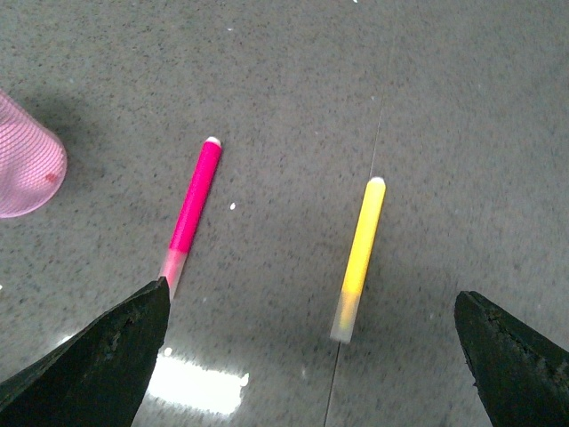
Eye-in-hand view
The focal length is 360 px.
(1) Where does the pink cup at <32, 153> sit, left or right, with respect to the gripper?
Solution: Left.
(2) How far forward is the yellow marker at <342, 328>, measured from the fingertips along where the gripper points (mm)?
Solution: 107 millimeters.
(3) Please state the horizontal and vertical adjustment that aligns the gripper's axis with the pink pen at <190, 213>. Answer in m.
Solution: Left by 0.079 meters, down by 0.061 meters.
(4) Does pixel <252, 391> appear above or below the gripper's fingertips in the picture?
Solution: Below.
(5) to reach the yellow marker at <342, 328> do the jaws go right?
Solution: Yep.
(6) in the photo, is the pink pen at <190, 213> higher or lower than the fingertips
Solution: Higher.
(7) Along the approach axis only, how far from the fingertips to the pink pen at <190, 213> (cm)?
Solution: 15.7 centimeters.
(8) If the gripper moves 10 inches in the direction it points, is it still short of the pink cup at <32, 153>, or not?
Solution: Nope.
